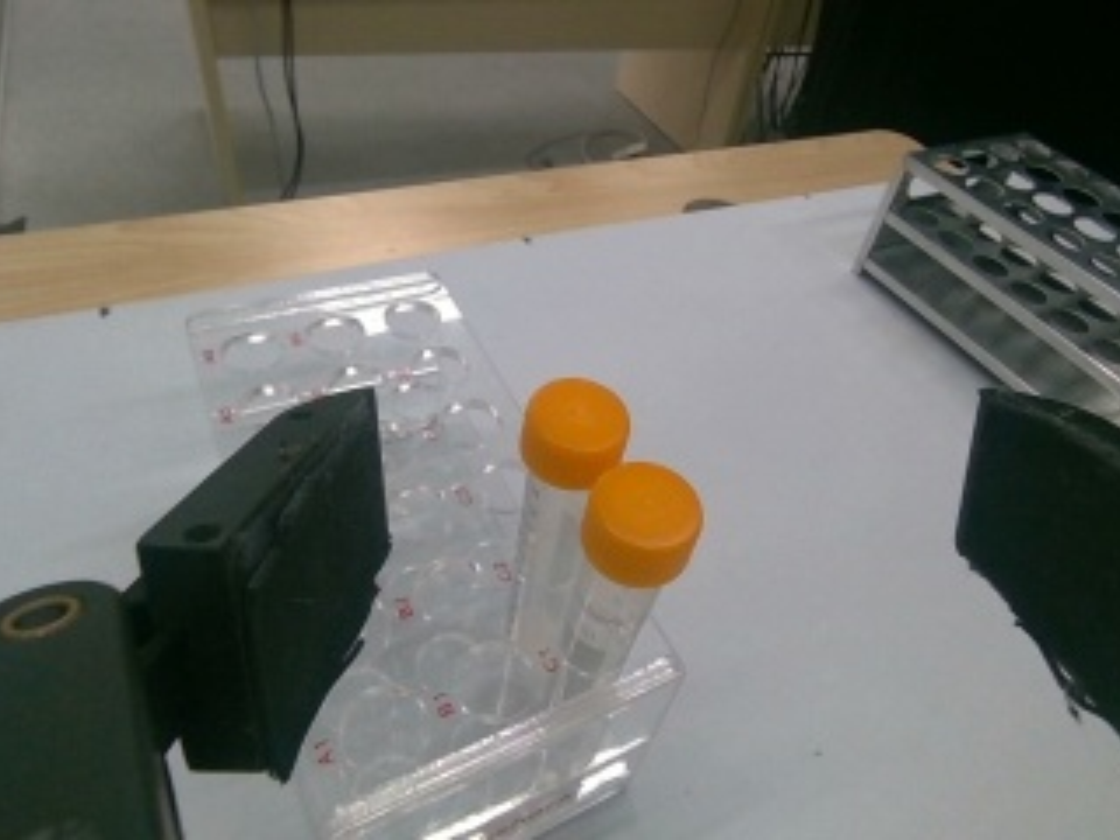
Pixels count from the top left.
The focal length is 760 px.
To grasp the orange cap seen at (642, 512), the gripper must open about 0.02 meters.
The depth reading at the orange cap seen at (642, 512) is 0.13 meters.
